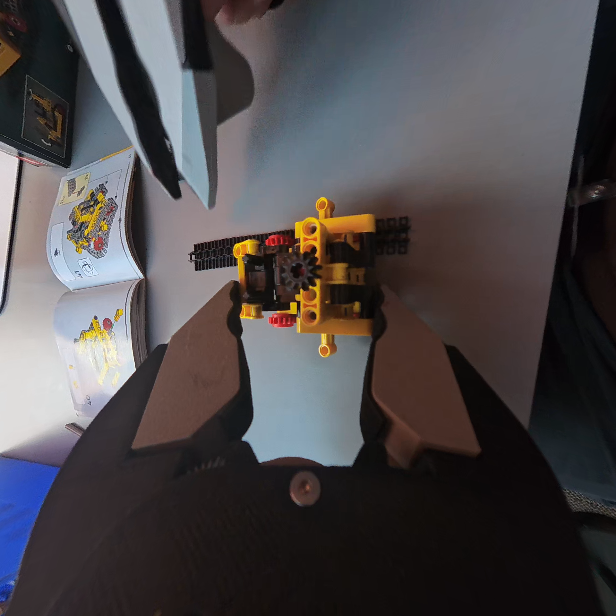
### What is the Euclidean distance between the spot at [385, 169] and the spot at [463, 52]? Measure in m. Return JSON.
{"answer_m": 0.069}

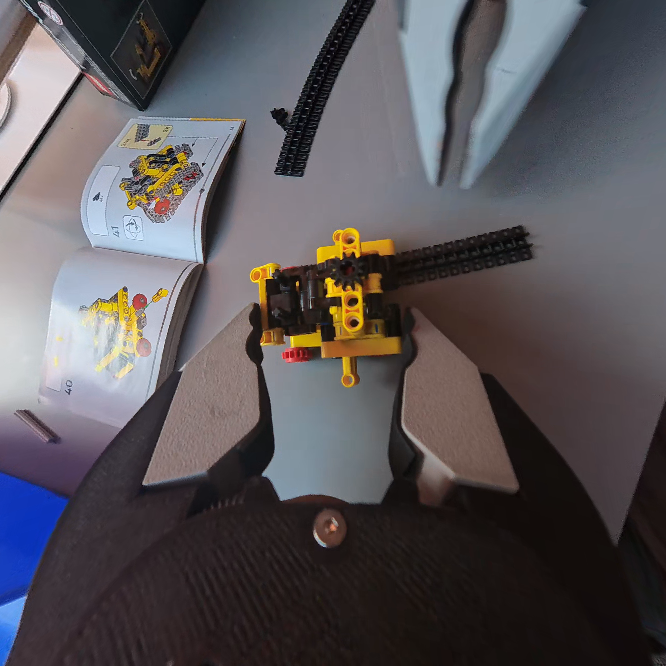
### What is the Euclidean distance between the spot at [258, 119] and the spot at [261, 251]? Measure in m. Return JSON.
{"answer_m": 0.108}

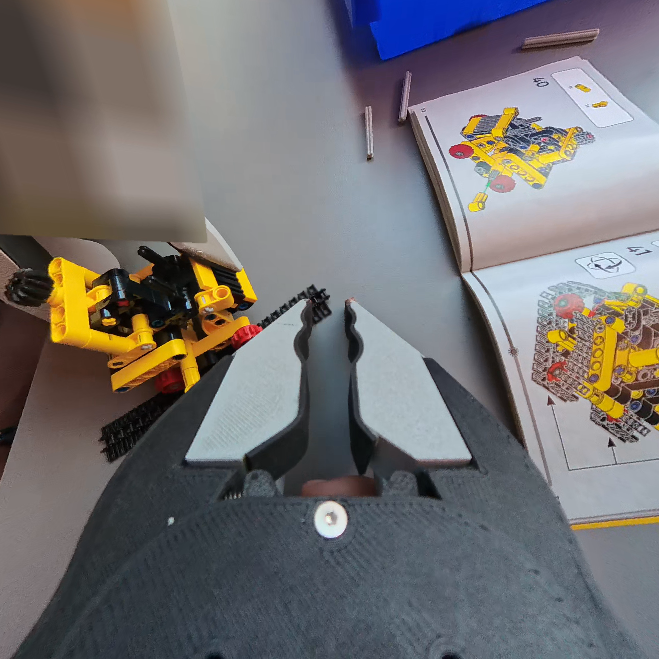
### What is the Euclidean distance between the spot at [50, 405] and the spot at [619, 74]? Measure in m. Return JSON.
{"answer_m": 0.398}

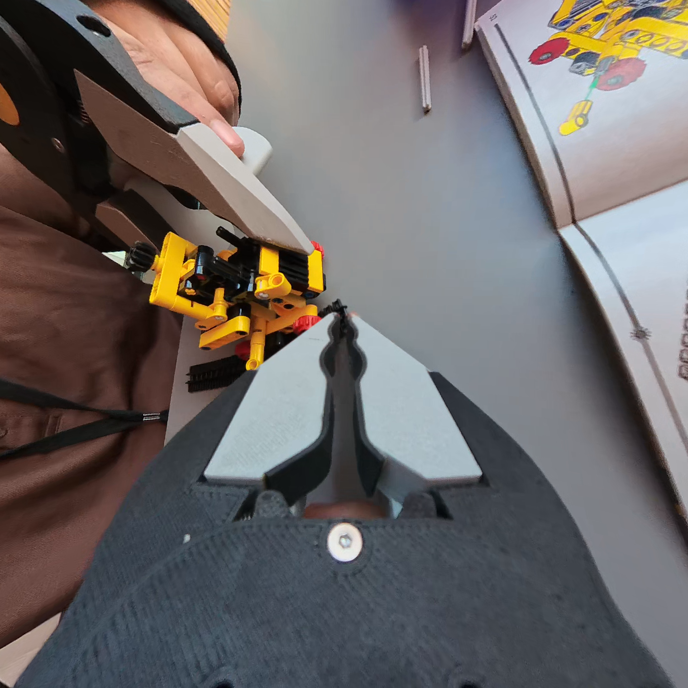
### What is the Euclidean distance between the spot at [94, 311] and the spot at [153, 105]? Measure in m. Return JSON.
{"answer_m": 0.281}

